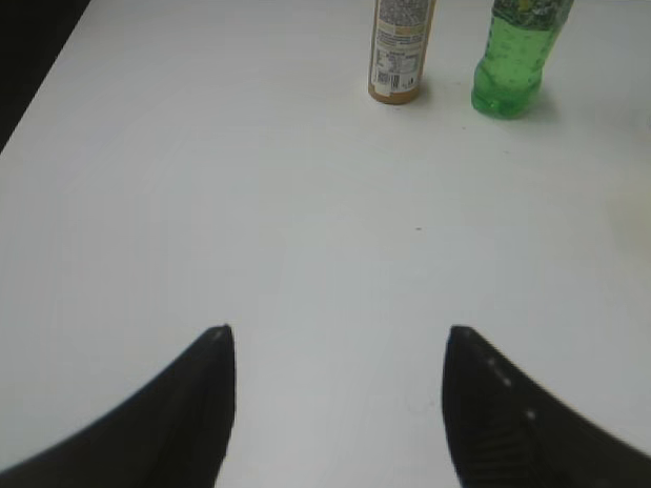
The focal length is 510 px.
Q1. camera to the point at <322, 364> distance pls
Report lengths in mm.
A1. Roughly 355 millimetres from the viewpoint.

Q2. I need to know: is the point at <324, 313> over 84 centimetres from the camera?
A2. No

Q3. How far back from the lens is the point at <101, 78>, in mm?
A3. Roughly 540 millimetres from the viewpoint.

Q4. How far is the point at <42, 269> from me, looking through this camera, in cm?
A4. The point at <42, 269> sits about 40.1 centimetres away.

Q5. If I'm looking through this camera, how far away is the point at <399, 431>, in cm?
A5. Maybe 32.8 centimetres.

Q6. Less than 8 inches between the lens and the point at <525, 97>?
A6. No

